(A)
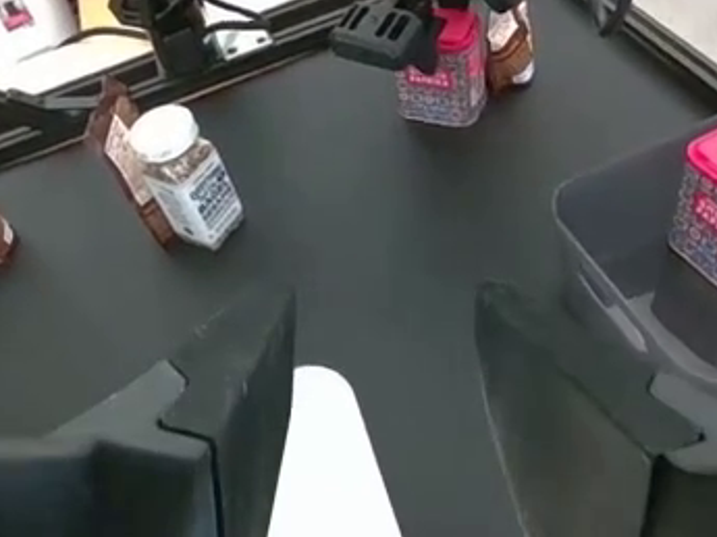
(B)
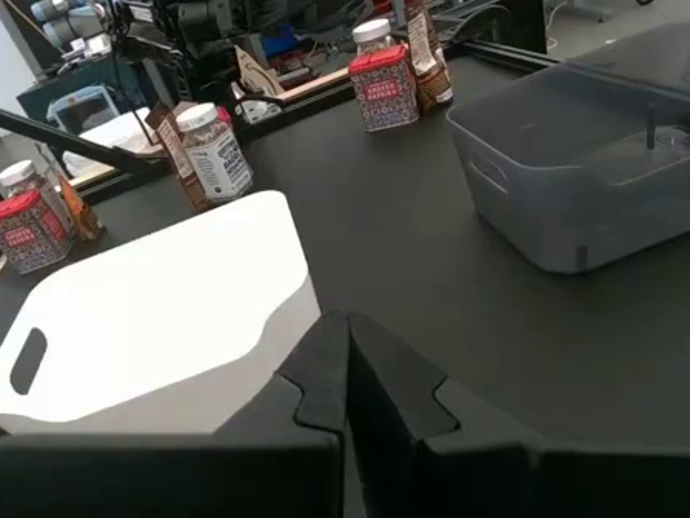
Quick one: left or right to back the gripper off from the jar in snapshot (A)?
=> right
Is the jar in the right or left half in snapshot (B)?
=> left
